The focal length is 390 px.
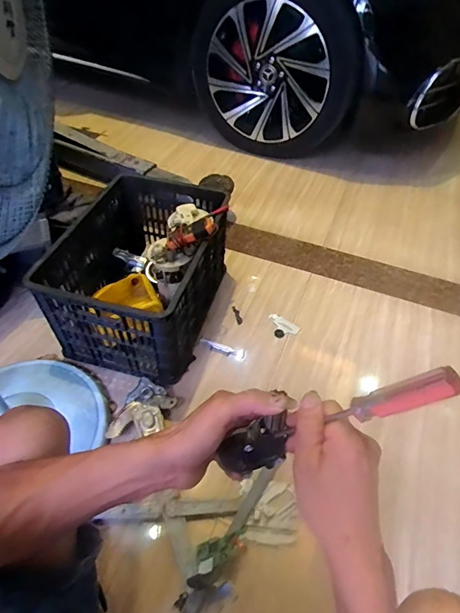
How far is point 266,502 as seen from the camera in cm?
80.1

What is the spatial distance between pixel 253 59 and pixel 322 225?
0.731m

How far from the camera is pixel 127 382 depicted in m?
0.967

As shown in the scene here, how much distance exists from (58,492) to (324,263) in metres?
1.113

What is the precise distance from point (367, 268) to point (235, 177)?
68.8cm

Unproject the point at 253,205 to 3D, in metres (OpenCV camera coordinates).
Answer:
(0.090, -0.389, 1.514)

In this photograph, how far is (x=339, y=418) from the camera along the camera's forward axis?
33.4cm

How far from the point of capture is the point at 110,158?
1478mm

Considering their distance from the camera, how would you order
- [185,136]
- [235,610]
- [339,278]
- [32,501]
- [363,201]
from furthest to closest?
1. [185,136]
2. [363,201]
3. [339,278]
4. [235,610]
5. [32,501]

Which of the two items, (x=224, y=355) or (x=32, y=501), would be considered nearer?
(x=32, y=501)

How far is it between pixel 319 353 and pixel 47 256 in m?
0.725

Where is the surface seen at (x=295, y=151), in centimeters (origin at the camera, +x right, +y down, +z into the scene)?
(28.6, -67.7, 171.3)

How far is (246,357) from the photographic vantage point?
105.4 centimetres

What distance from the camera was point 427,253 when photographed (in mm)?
1358

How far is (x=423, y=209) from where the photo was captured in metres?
1.537

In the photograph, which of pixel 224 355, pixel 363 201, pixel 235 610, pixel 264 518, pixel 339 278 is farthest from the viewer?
pixel 363 201

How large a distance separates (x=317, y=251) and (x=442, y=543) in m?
0.878

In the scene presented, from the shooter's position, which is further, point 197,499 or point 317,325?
point 317,325

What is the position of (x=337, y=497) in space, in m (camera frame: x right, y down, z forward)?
(0.084, 0.149, 0.306)

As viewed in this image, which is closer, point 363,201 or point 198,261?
point 198,261

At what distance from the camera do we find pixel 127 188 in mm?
1123

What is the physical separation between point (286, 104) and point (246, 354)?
3.684 ft

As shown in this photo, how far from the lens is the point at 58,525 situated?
35.2 centimetres
